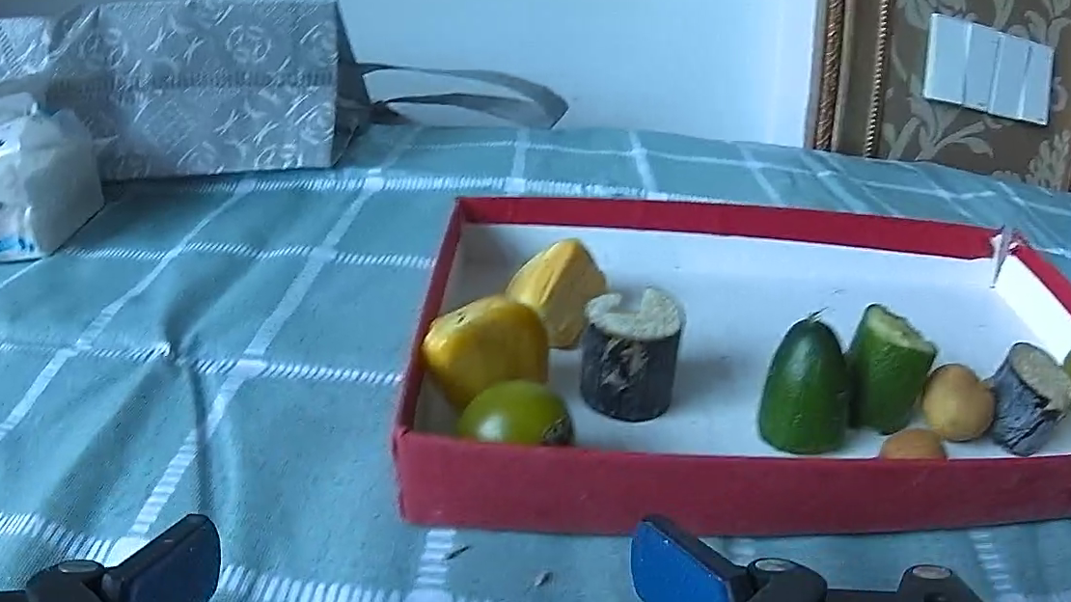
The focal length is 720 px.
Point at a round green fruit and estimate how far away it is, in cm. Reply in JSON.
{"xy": [516, 416], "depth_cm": 19.7}
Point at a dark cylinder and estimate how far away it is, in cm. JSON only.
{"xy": [632, 354], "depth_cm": 22.7}
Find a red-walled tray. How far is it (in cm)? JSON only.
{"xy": [772, 491], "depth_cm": 17.9}
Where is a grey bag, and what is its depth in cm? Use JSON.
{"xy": [186, 86], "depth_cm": 46.5}
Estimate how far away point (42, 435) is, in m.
0.246
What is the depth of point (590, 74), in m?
0.698
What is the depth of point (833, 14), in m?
0.539
